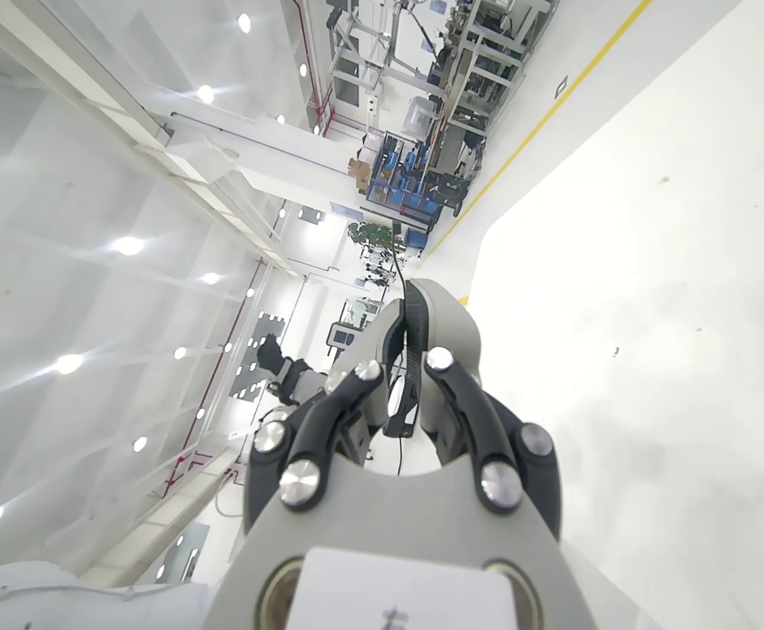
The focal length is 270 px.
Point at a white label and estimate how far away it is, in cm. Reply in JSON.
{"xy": [343, 589], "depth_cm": 4.4}
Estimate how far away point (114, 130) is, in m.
3.601
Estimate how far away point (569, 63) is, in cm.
210.4
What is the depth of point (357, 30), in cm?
412.4
